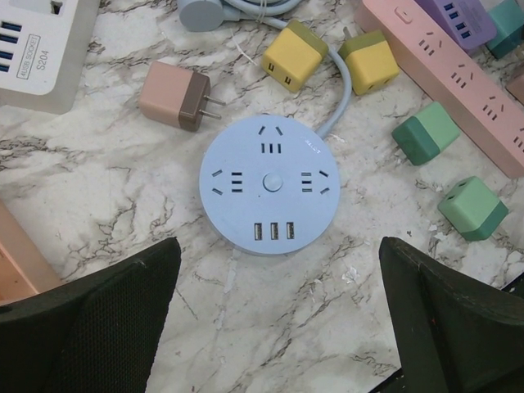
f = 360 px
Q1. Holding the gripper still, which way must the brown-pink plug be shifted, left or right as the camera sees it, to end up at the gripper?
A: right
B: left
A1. A

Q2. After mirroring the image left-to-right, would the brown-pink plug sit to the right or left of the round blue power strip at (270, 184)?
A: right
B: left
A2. A

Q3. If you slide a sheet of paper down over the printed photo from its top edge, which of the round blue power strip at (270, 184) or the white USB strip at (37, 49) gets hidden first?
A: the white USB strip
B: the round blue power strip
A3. A

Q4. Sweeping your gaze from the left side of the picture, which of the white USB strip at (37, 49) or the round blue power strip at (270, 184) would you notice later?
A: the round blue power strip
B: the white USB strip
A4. A

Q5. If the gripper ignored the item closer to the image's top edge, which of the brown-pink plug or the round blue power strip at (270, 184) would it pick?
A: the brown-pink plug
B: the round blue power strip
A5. B

